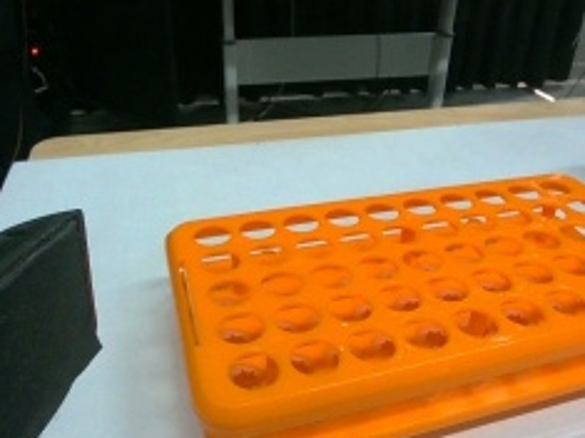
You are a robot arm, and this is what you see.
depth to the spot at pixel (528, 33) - 244.0cm
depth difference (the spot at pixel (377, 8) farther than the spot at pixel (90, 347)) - 208.0cm
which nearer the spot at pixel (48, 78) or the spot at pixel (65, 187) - the spot at pixel (65, 187)
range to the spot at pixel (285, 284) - 23.9cm
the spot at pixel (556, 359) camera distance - 21.1cm
